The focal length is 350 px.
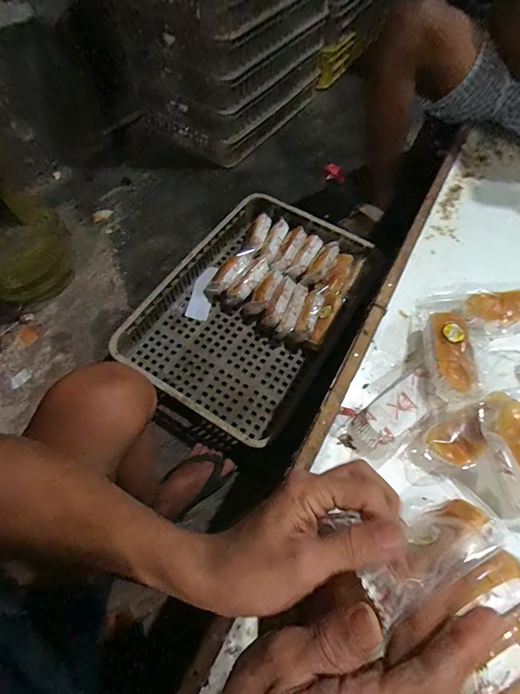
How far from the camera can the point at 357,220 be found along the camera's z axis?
992 millimetres

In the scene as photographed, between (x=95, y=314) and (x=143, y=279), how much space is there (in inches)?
6.21

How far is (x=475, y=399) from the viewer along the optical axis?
0.44m

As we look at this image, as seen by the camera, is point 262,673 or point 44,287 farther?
point 44,287

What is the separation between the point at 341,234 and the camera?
93.9 cm

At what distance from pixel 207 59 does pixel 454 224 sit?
2.367 feet

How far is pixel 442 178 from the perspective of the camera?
0.71 metres

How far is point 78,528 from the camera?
0.23 m

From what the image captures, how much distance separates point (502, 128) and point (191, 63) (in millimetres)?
783

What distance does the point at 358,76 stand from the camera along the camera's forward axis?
146.9 centimetres

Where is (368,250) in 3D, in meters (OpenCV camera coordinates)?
(0.282, -0.252, 0.910)

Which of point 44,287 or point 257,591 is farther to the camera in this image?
point 44,287

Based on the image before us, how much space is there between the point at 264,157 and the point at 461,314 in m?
1.01

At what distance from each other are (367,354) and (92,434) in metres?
0.38

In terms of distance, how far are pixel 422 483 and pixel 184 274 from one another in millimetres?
677

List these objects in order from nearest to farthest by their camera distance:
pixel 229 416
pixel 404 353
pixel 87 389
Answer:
pixel 87 389, pixel 404 353, pixel 229 416

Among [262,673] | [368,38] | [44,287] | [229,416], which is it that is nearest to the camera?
[262,673]

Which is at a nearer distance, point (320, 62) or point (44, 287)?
point (44, 287)

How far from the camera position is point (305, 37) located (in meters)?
1.06

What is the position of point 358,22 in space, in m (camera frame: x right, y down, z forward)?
(0.363, -1.193, 1.282)

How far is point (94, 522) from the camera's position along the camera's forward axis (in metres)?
0.23

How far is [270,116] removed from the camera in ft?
3.80

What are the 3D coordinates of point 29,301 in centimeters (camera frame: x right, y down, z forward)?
(-58.4, -11.4, 88.3)
